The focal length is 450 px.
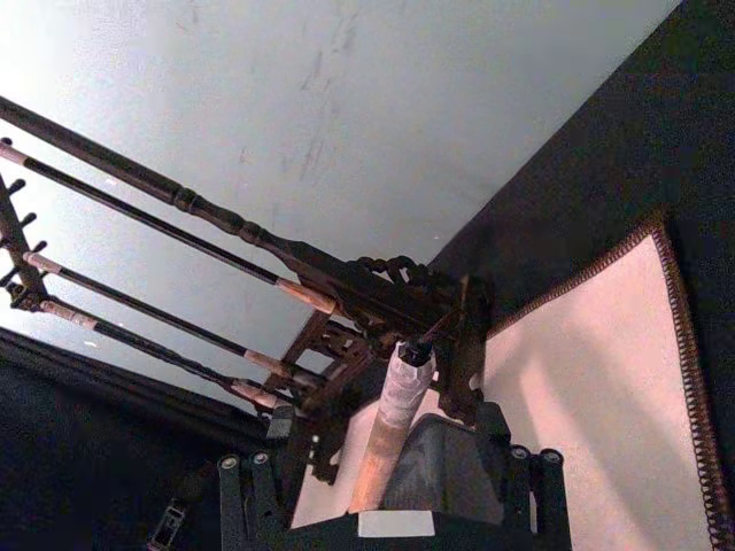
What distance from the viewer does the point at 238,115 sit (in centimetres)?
40.1

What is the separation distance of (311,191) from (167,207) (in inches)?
7.80

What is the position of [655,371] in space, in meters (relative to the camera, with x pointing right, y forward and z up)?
(0.106, 0.163, -0.035)

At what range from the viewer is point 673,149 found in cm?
20.6

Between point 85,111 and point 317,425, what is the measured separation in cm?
39.2

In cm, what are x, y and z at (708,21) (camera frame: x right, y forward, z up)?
(16.9, 22.1, 12.5)

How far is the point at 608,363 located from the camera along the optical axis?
186mm

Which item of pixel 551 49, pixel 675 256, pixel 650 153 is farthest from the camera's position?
pixel 551 49

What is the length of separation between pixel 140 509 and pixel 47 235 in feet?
2.021

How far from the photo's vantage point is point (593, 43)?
0.285 m

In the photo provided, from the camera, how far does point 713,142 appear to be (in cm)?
18.6

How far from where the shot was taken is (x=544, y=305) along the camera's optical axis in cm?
24.5

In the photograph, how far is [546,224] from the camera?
0.945ft

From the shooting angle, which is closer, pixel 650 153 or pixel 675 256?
pixel 675 256

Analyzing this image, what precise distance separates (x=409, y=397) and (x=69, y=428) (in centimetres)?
109.7

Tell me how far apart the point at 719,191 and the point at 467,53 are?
0.194 m

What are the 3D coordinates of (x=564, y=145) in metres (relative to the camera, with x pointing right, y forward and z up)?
(0.137, 0.309, 0.090)

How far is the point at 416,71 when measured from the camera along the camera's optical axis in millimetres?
329

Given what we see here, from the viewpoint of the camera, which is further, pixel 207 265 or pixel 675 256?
pixel 207 265

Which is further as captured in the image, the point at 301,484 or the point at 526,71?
the point at 301,484

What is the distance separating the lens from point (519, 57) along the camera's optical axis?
0.997 feet

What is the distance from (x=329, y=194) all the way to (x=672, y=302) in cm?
33.5

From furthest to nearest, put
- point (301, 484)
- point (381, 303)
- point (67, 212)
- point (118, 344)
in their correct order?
point (118, 344)
point (67, 212)
point (301, 484)
point (381, 303)
